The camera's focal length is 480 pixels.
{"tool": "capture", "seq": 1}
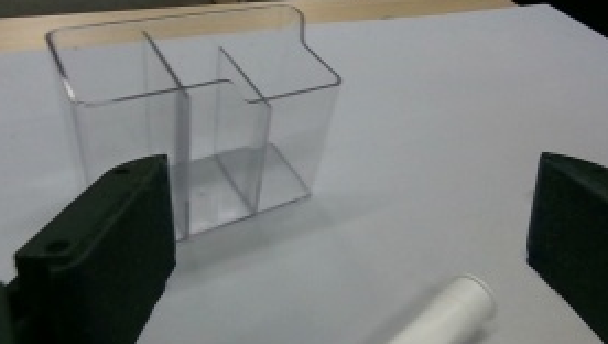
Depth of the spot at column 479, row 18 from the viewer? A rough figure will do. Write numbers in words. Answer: Fifty-seven centimetres.
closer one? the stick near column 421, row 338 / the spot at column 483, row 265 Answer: The stick near column 421, row 338.
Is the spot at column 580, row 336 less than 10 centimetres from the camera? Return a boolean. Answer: False
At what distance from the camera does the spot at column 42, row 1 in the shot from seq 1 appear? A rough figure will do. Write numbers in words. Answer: One hundred seventy-three centimetres.
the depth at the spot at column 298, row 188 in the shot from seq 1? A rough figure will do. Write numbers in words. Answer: Twenty-nine centimetres.
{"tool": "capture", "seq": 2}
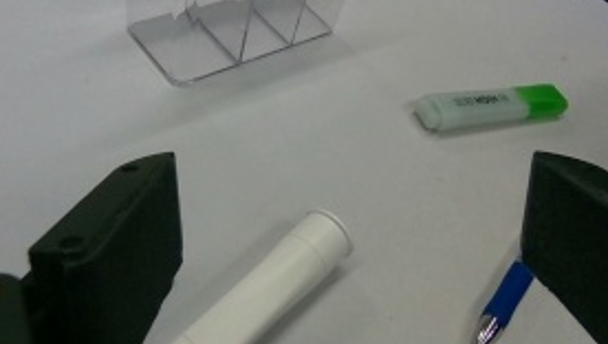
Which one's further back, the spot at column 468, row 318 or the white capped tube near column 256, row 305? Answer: The spot at column 468, row 318.
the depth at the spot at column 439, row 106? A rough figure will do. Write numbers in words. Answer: Twenty-nine centimetres.
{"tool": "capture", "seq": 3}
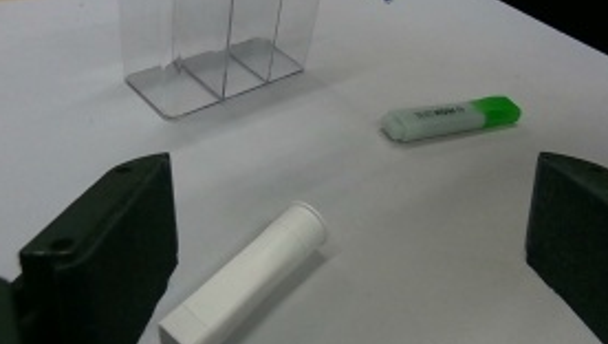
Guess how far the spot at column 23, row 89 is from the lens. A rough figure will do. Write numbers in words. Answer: Thirty centimetres.
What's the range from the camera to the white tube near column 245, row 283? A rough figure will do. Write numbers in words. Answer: Twenty-one centimetres.
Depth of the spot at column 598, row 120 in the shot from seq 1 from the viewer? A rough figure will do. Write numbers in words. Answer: Forty-three centimetres.
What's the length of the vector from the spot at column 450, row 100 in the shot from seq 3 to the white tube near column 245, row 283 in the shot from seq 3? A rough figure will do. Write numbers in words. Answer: Twenty-five centimetres.
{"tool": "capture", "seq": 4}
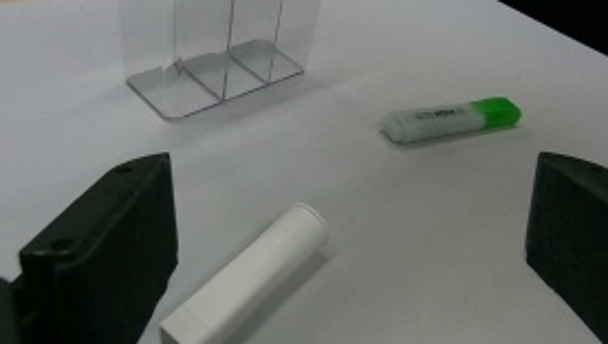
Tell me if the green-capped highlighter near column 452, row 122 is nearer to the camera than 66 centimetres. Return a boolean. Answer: True
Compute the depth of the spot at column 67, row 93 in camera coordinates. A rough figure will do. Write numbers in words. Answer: Thirty-one centimetres.
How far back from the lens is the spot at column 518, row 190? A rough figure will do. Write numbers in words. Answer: Thirty-two centimetres.
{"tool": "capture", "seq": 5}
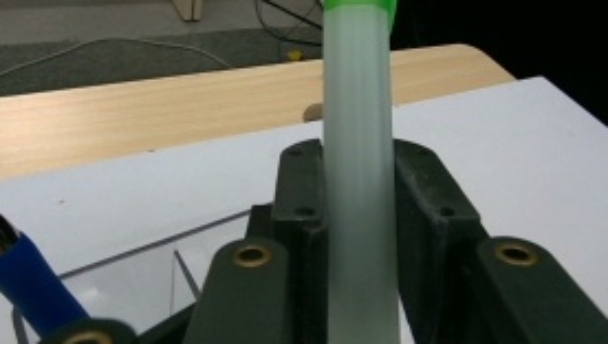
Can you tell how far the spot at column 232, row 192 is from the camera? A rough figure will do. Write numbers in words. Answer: Twenty-nine centimetres.
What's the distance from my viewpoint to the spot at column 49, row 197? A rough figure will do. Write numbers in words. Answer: Twenty-seven centimetres.
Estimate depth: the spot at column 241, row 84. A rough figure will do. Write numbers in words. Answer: Forty centimetres.
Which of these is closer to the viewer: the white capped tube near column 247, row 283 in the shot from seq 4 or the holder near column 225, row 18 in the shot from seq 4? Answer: The white capped tube.
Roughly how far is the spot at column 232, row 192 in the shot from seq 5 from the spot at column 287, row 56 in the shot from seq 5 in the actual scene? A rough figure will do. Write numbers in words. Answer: One hundred forty-two centimetres.
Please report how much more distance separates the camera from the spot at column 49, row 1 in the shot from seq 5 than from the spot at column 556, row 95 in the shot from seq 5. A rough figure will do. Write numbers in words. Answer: One hundred ten centimetres.
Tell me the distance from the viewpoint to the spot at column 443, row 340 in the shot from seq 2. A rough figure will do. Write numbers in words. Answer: Twenty-one centimetres.
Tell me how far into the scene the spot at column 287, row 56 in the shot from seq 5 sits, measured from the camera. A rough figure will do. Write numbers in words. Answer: One hundred sixty-five centimetres.
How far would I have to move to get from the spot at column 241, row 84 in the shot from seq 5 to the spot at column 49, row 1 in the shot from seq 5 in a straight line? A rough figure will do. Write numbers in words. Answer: One hundred forty-eight centimetres.
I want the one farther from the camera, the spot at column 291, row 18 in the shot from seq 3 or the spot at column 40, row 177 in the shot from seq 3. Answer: The spot at column 291, row 18 in the shot from seq 3.
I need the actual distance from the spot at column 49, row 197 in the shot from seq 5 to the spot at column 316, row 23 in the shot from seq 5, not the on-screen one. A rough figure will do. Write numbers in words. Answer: One hundred sixty-nine centimetres.
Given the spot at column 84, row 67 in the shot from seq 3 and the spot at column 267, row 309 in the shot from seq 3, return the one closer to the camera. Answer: The spot at column 267, row 309 in the shot from seq 3.
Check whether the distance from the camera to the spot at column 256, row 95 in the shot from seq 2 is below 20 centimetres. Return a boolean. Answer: False
